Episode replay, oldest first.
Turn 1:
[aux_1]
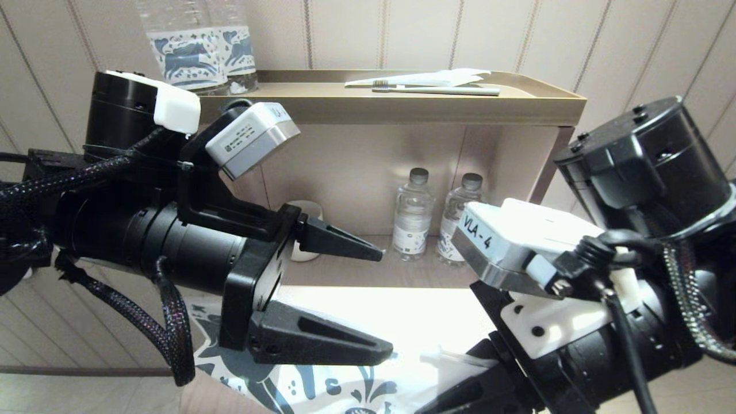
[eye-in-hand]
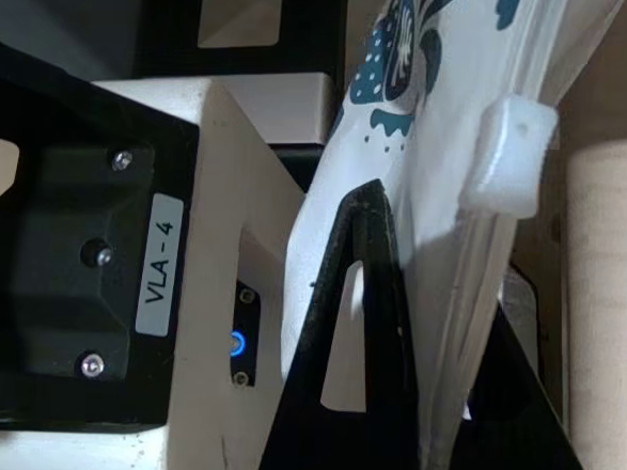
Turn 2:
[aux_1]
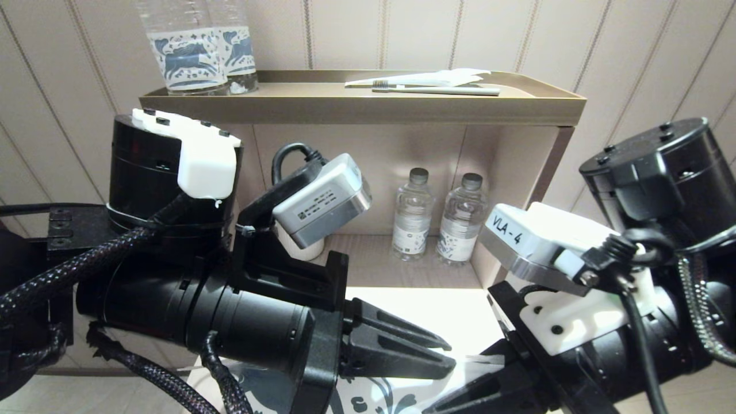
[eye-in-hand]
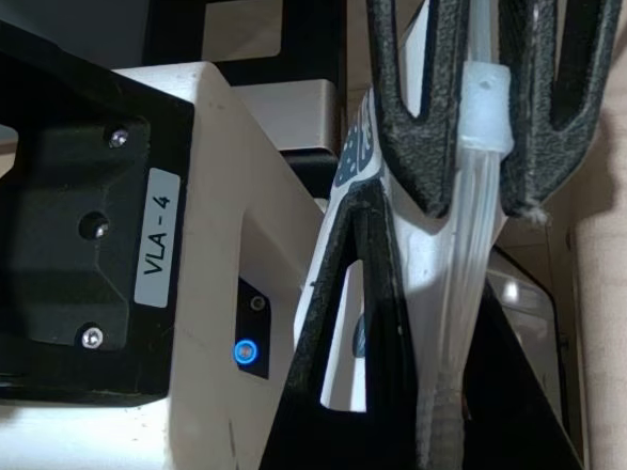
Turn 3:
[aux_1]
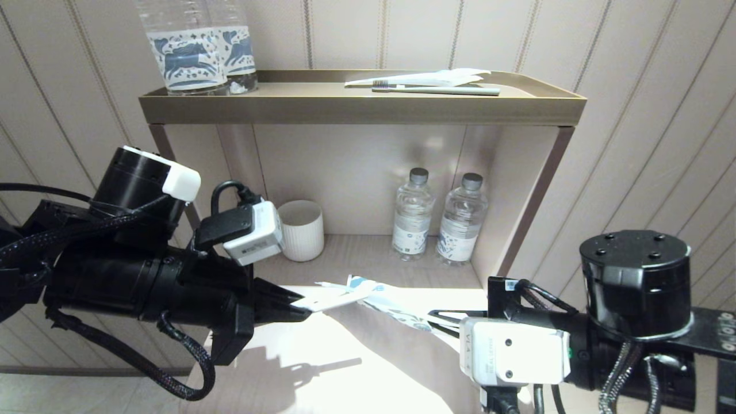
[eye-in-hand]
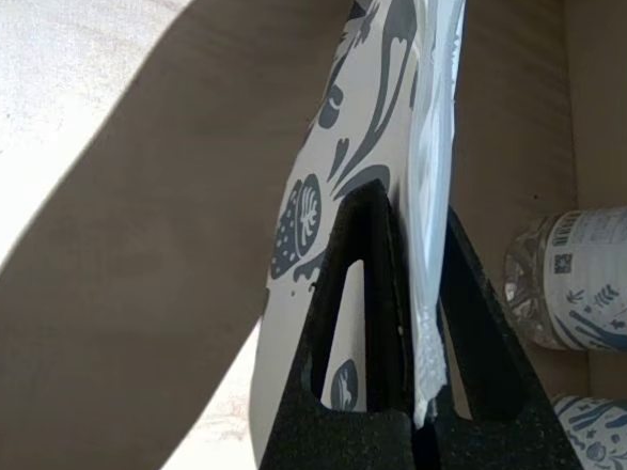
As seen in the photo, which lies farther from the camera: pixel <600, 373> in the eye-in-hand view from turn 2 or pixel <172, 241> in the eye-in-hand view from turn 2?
pixel <600, 373> in the eye-in-hand view from turn 2

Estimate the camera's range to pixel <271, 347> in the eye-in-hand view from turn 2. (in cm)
~43.3 centimetres

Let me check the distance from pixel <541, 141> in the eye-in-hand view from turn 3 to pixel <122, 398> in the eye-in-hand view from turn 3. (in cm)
~27.0 centimetres

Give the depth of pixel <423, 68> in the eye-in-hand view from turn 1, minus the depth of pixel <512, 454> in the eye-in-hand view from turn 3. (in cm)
2.5 centimetres

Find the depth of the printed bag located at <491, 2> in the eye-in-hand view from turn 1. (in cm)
~8.4 centimetres

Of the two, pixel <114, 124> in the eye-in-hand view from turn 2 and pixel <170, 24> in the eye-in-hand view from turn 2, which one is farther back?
pixel <170, 24> in the eye-in-hand view from turn 2

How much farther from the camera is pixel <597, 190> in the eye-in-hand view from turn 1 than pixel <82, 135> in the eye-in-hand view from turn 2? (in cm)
11.0 centimetres

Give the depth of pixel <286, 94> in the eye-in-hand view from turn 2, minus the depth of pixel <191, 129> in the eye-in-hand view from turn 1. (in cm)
26.3 centimetres

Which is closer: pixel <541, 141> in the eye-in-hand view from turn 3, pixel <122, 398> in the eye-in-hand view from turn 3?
pixel <122, 398> in the eye-in-hand view from turn 3

